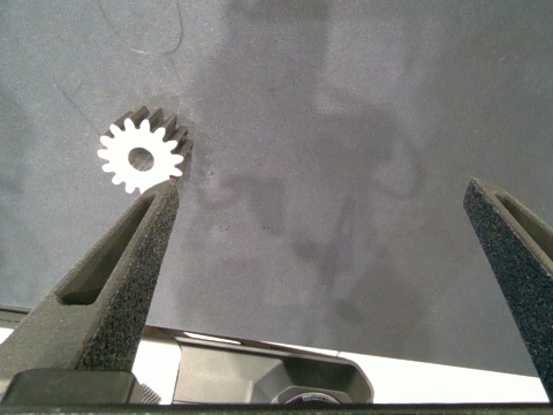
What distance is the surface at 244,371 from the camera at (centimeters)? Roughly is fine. 42 cm.
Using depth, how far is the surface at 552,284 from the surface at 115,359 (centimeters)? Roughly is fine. 10 cm.
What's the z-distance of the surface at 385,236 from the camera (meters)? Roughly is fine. 0.29 m.
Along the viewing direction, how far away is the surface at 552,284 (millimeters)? 80 mm.
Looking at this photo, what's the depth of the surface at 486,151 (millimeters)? 258 mm.
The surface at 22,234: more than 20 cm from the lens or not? Yes.
